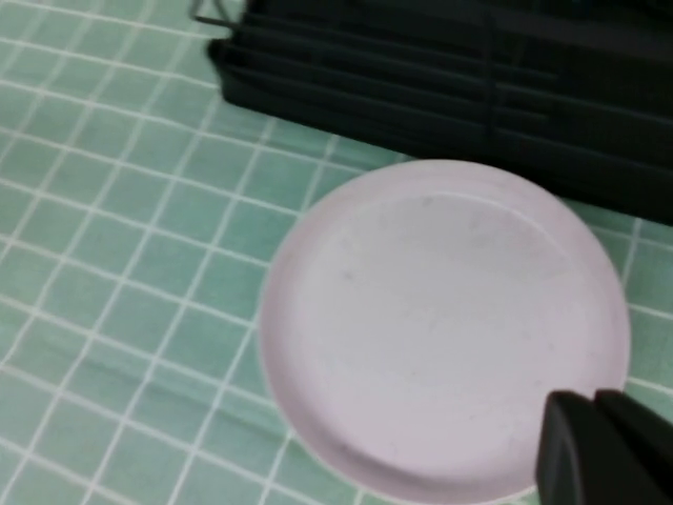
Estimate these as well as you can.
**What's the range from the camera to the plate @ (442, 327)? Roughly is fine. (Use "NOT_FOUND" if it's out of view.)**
362 mm

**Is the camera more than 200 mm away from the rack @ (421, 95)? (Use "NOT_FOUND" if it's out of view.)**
Yes

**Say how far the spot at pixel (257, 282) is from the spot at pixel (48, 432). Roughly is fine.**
155 mm

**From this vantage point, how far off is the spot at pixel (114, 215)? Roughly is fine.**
439 mm

